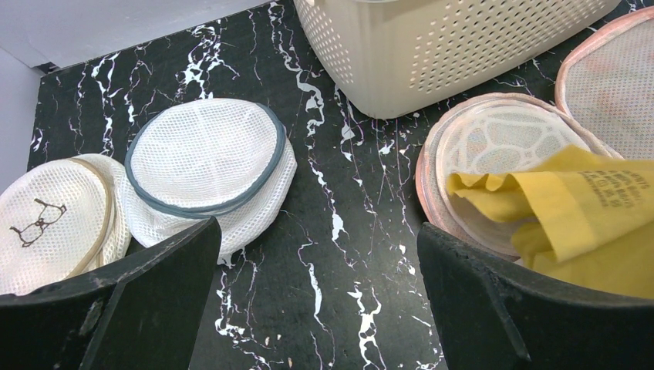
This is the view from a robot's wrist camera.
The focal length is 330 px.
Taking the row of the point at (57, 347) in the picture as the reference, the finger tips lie above it.
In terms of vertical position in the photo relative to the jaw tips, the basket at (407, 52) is further up.
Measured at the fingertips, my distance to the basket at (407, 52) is 0.20 m.
